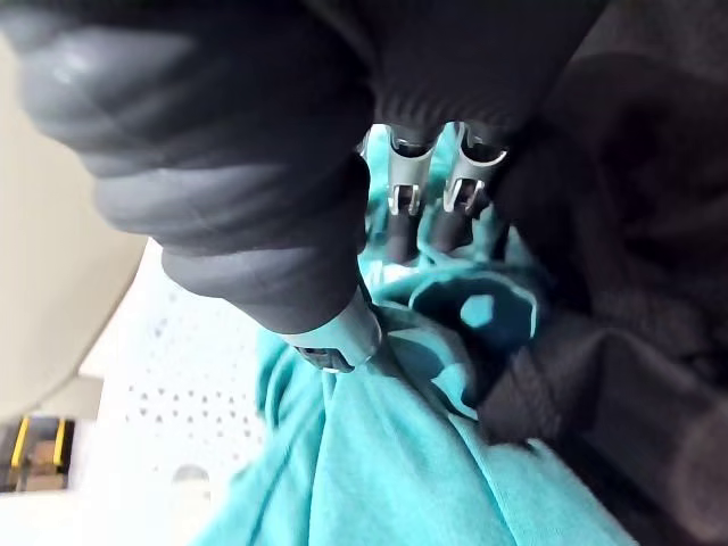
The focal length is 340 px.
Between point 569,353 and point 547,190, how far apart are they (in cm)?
6.7

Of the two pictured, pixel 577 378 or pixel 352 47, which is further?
pixel 577 378

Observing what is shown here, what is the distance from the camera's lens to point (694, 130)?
12.1 centimetres

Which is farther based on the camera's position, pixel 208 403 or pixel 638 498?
pixel 208 403

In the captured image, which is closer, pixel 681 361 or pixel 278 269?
pixel 278 269

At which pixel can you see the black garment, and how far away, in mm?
(637, 342), 114 mm

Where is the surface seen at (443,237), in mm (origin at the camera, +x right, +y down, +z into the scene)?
(37, -21, 145)

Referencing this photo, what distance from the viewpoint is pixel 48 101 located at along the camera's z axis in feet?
0.131

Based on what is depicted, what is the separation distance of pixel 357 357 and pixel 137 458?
15.2 cm

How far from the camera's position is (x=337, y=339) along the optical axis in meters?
0.085

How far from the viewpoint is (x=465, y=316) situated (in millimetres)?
141

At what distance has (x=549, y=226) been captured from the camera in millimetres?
140

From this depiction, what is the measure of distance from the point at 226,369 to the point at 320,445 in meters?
0.099

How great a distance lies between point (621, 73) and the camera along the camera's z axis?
0.135 meters

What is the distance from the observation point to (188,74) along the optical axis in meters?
0.039

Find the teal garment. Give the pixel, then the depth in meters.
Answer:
[432,456], 0.105 meters

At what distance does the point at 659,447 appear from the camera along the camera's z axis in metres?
0.103

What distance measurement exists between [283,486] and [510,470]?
0.256ft

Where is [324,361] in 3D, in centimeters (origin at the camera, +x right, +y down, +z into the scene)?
(-0.8, 2.1, 9.4)
